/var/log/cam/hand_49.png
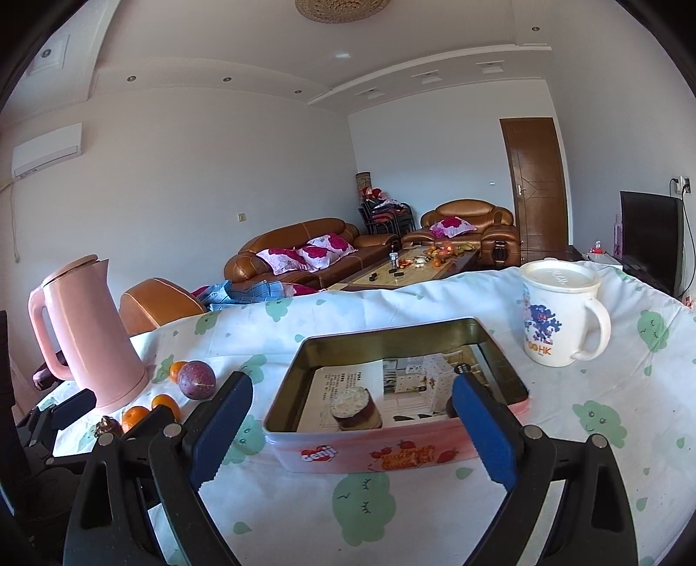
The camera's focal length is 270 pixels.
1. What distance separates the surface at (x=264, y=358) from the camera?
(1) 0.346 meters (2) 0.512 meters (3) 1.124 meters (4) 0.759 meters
1
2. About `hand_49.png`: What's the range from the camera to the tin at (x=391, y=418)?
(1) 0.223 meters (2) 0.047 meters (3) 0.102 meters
1
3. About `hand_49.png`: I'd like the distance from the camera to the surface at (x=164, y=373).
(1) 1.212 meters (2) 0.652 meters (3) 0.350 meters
3
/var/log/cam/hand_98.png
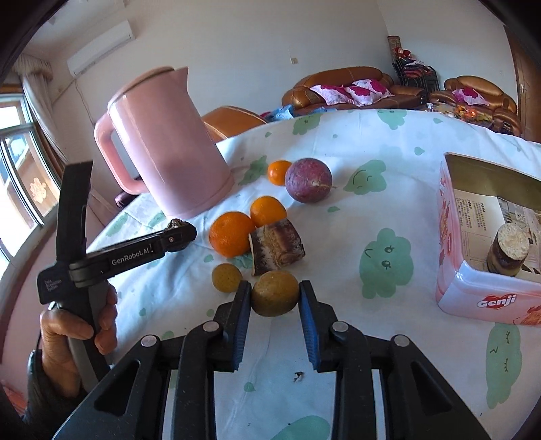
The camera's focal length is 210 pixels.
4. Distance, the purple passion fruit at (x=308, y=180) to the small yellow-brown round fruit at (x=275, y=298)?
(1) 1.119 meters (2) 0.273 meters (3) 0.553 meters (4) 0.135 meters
4
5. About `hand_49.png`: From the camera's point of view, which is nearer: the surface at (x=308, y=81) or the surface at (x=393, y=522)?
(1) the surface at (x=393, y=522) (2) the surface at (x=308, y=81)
1
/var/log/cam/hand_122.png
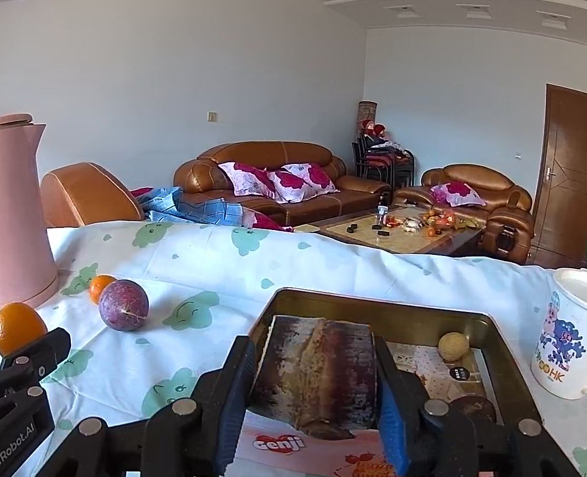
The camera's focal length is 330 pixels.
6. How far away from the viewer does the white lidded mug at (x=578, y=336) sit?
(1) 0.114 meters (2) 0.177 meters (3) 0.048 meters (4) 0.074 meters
2
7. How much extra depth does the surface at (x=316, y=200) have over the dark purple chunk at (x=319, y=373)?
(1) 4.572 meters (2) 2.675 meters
2
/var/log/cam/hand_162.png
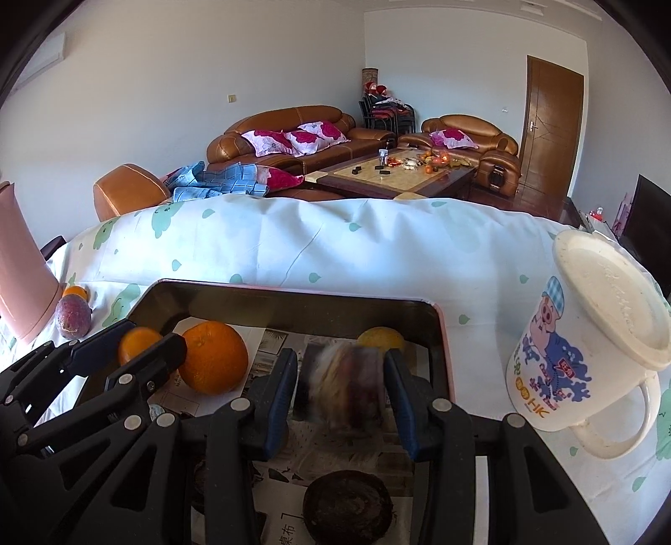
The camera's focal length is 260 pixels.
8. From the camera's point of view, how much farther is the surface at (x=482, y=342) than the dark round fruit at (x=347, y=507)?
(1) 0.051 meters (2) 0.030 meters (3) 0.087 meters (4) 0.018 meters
3
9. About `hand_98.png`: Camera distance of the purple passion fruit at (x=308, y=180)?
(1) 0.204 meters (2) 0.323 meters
1
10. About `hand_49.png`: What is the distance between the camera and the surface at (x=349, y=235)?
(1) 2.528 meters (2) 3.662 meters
2
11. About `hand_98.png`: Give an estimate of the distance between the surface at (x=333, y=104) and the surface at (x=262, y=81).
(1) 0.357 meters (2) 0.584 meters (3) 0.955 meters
3
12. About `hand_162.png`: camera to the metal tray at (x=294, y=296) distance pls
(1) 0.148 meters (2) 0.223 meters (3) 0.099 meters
1
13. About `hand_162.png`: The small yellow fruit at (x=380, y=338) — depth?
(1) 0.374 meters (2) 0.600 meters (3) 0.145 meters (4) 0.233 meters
3
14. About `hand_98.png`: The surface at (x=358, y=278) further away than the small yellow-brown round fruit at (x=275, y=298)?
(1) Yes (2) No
1
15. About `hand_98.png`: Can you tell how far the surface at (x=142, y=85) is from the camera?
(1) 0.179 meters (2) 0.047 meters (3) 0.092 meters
1
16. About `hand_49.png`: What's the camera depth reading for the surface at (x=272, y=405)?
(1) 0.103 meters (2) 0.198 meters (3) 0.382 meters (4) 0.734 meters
2
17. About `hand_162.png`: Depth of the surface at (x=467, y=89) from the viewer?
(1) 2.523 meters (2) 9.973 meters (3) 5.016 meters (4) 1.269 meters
1
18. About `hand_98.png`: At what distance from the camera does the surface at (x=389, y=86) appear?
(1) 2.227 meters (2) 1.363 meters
1
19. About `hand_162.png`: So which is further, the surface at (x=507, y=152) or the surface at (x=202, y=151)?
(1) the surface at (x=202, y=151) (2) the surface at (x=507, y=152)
2
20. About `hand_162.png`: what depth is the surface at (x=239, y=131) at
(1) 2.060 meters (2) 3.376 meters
1
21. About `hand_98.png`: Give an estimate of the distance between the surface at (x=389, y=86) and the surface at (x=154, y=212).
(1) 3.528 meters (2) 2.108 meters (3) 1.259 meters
1
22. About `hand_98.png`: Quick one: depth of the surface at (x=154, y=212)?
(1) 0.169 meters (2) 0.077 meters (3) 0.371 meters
3
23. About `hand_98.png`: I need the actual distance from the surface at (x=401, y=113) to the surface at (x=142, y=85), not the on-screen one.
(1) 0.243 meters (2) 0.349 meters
2
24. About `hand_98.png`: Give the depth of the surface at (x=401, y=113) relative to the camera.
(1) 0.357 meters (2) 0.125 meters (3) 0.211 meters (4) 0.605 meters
3
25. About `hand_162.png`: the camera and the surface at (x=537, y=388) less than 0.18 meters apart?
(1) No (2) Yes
2
